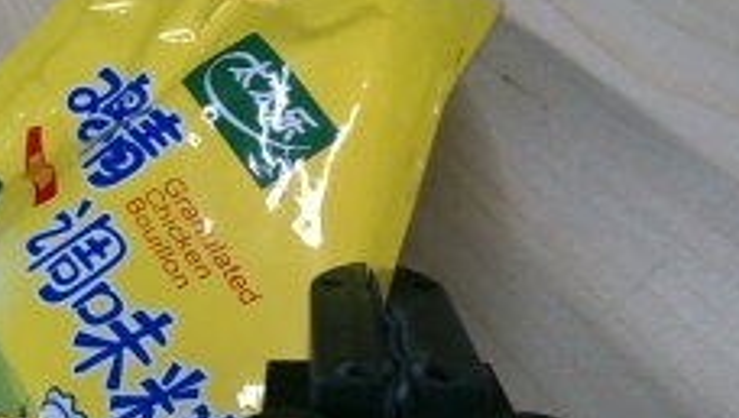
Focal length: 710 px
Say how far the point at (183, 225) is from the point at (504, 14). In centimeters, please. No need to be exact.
~8 cm
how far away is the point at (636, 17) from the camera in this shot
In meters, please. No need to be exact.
~0.15 m
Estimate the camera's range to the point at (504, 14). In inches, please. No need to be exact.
~6 in
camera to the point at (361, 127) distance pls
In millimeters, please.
~115 mm
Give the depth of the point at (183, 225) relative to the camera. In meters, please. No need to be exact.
~0.13 m
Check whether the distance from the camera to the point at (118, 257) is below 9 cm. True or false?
false
